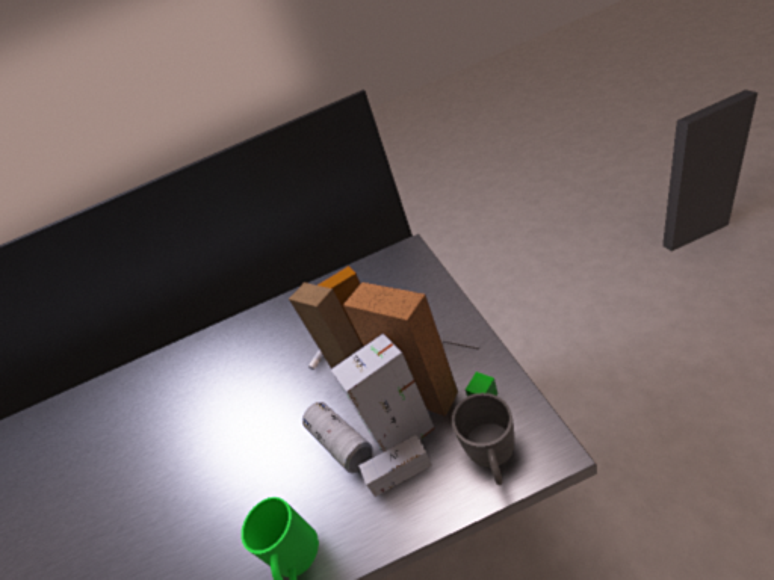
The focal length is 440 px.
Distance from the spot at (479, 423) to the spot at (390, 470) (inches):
6
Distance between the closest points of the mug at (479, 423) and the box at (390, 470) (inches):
2
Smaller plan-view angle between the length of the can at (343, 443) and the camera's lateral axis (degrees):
47
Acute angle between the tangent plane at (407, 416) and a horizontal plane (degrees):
90
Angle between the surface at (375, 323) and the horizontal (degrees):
90
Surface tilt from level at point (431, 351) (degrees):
90
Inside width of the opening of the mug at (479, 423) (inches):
3
